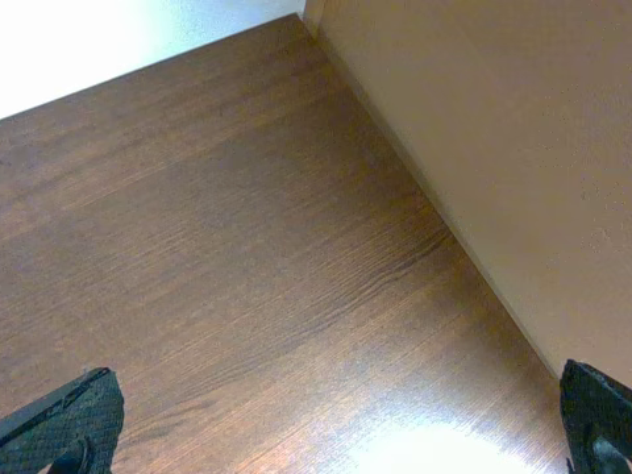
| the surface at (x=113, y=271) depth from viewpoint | 19.6 in |
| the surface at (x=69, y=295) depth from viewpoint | 19.0 in |
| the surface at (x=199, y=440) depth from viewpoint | 18.1 in |
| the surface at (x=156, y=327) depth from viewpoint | 19.2 in |
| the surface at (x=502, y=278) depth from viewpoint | 22.7 in |
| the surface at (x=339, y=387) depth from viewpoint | 19.9 in |
